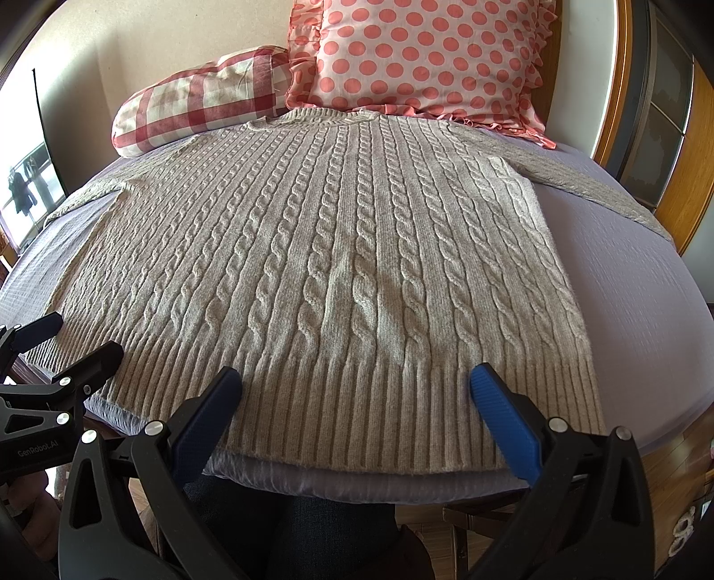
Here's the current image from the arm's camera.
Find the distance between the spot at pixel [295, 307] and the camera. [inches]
Roughly 5.5 inches
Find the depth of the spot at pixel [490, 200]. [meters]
Roughly 0.210 meters
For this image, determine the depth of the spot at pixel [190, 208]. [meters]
Roughly 0.206 meters
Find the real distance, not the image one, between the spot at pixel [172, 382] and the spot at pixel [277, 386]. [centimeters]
Roughly 5.6 centimeters
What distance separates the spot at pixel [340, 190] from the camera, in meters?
Roughly 0.212 meters
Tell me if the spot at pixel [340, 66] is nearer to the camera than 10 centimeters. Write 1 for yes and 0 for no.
0
